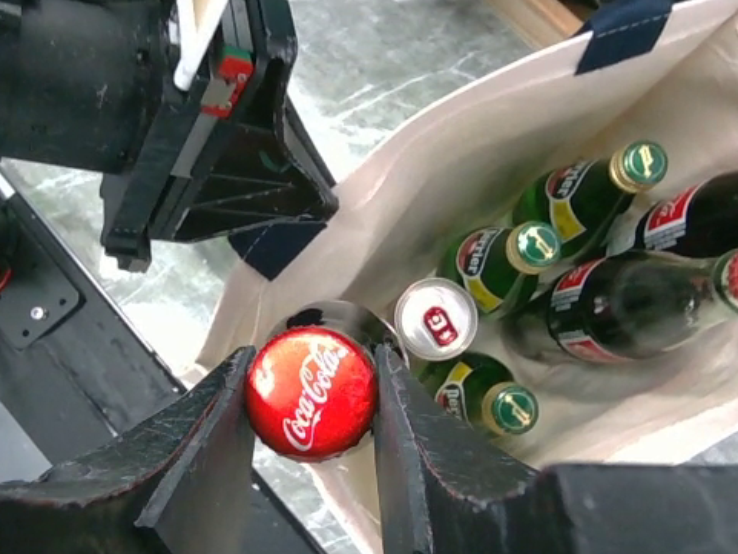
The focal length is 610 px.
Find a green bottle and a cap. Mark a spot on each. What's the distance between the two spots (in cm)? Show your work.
Green bottle: at (496, 261), depth ≈ 36.9 cm
Cap: at (312, 384), depth ≈ 12.3 cm
Offset in the image plane ≈ 10.9 cm
Depth offset = 36.9 - 12.3 = 24.6 cm
Total distance = √(offset in the image plane² + depth offset²) = √(10.9² + 24.6²) = 26.9 cm
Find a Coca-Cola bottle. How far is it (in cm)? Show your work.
Pixel: (632, 306)
Edges: (643, 252), (668, 351)
Span in pixels = √((668 - 643)² + (351 - 252)²) = 102 px
True span ≈ 5.2 cm
Depth = focal length × true span / span in pixels = 610 × 5.2 / 102 = 31.1 cm
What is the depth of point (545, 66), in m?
0.276
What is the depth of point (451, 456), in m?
0.081
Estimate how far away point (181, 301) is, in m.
0.516
